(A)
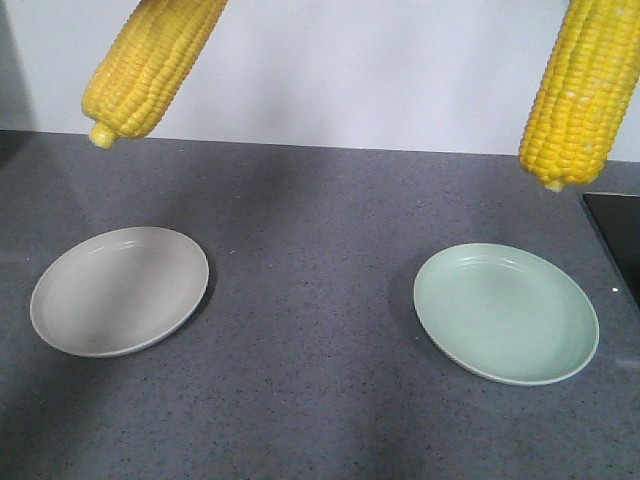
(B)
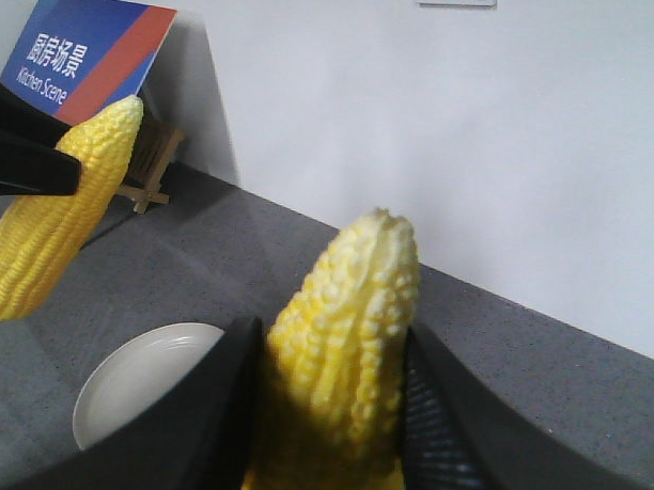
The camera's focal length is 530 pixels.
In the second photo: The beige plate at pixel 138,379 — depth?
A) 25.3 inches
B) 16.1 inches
A
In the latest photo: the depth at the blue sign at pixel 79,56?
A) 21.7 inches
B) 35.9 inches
B
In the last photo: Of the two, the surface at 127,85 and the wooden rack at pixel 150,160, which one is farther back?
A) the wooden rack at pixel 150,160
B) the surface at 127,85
A
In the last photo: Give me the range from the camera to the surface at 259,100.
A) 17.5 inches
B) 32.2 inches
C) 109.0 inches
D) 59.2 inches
B
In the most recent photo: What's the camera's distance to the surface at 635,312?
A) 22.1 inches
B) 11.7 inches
A
